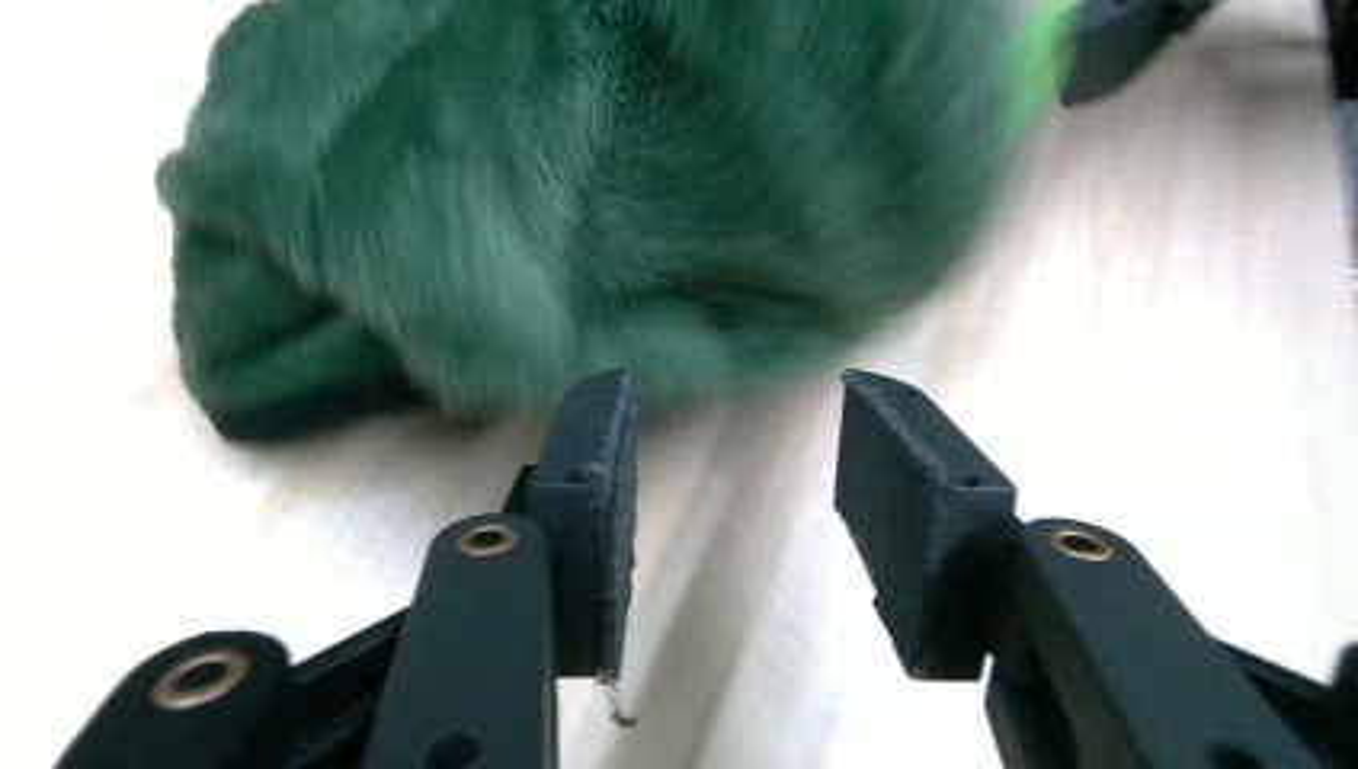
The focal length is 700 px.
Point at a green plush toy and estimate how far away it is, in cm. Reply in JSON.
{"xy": [507, 197], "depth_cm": 12.9}
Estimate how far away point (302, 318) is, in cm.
14.2
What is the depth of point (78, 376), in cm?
15.6
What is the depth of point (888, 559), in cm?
8.7
